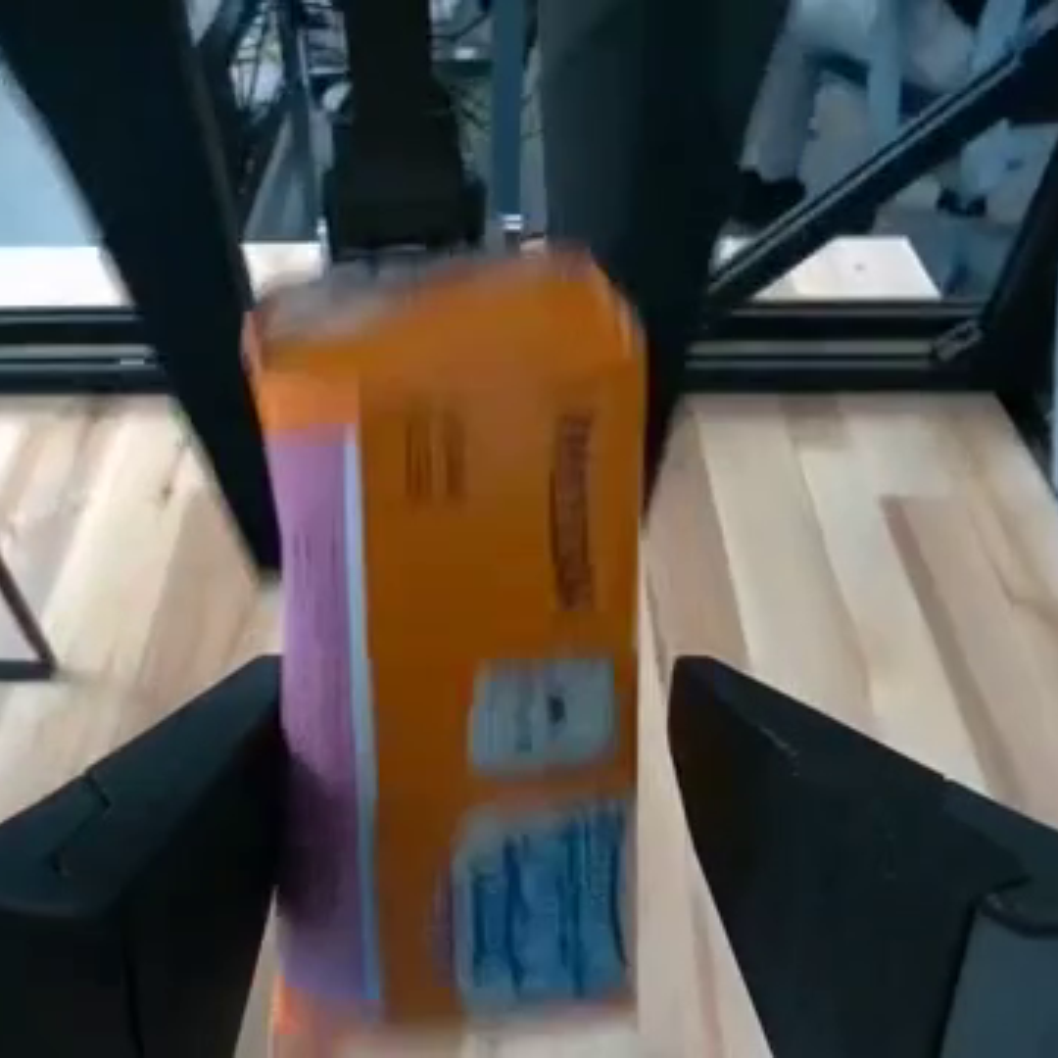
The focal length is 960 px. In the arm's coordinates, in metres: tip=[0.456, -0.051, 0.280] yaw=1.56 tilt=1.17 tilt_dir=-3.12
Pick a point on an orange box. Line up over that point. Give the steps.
Orange box: pixel (451, 371)
Spot straight below the gripper: (496, 702)
Offset right in the image ≈ -0.003 m
Offset up in the image ≈ 0.001 m
Image right, in the arm's axes = (cos(yaw), sin(yaw)) = (cos(1.56), sin(1.56)) = (0.011, 1.000)
Image up, in the arm's axes = (-sin(yaw), cos(yaw)) = (-1.000, 0.011)
Move = offset right · image right + offset up · image up = -0.003 · (0.011, 1.000) + 0.001 · (-1.000, 0.011) = (-0.001, -0.003) m
Goal = tip + move = (0.456, -0.051) + (-0.001, -0.003) = (0.455, -0.054) m
Distance to move = √((-0.001)² + (-0.003)²) = 0.003 m
Lined up before the move (within 0.02 m)? 0.003 < 0.02, so yes
